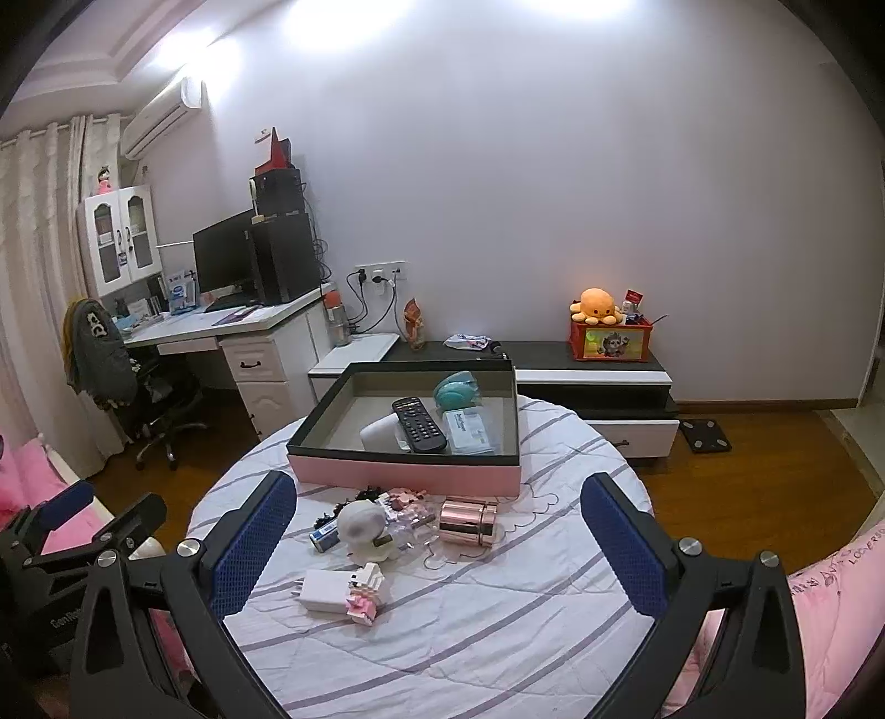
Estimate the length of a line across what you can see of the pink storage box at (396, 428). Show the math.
Physical span ≈ 29.9 cm
Opposite edges: (299, 428), (518, 428)
Span in the image = 518 − 299 = 219 px
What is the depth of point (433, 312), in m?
1.556
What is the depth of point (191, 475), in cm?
143.6
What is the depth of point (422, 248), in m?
1.423
